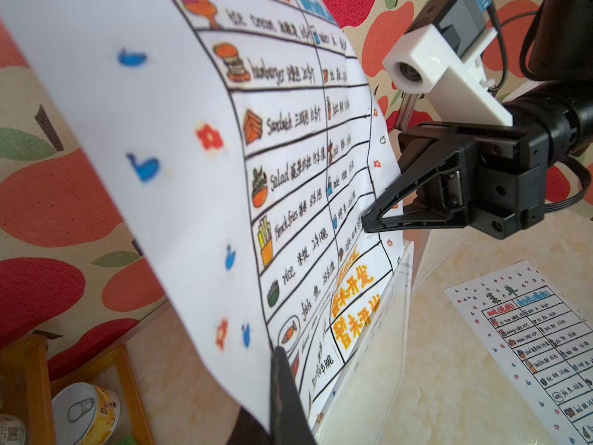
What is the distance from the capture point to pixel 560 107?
174mm

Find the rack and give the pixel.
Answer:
[374, 347]

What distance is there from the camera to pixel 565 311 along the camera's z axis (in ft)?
1.723

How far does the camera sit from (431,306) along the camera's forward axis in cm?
51.5

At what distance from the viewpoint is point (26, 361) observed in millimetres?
274

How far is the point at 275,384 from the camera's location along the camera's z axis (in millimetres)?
74

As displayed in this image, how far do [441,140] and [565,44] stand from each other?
0.265 ft

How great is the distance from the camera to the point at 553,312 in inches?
20.55

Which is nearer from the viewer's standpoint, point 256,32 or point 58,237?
point 256,32

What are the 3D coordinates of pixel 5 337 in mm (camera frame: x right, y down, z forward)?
(-394, 146, 298)

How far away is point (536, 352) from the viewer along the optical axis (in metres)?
0.478

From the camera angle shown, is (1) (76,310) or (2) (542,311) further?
(2) (542,311)

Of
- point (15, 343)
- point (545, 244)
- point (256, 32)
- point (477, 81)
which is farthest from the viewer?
point (545, 244)

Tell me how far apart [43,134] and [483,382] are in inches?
27.08

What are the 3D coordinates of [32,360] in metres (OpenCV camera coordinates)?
(-0.323, 0.158, 0.273)

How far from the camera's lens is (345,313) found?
183mm

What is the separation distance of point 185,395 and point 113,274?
0.728 ft

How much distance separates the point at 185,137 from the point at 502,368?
23.61 inches
